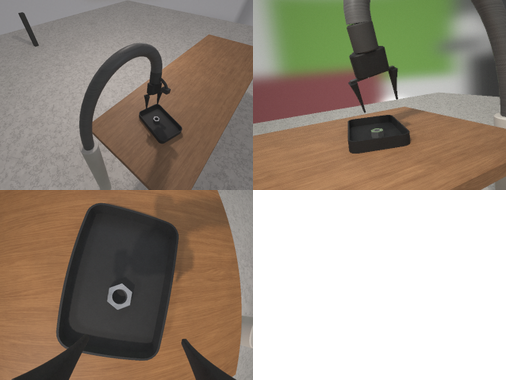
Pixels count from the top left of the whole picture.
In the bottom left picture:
Which is closest to the camera between the nut at [127, 296] and the spot at pixel [207, 312]? -> the nut at [127, 296]
Which is further off, the spot at pixel [133, 358] or the tray at [110, 263]? -> the tray at [110, 263]
The spot at pixel [235, 312] and the spot at pixel [73, 274]: which one is nearer to the camera? -> the spot at pixel [73, 274]
Along the viewing direction, how far away is the spot at pixel [199, 267] (centimetres)? Round it. -> approx. 24 cm
Distance of the spot at pixel [215, 201] from the lens (centimetres)? Round it. -> approx. 26 cm
In this picture, how far from the camera is the spot at pixel [189, 258] (centimetres)? Round it. -> approx. 24 cm
So how far is the tray at [110, 263] from the spot at pixel [73, 274] (centimetres)? Round it. -> approx. 6 cm
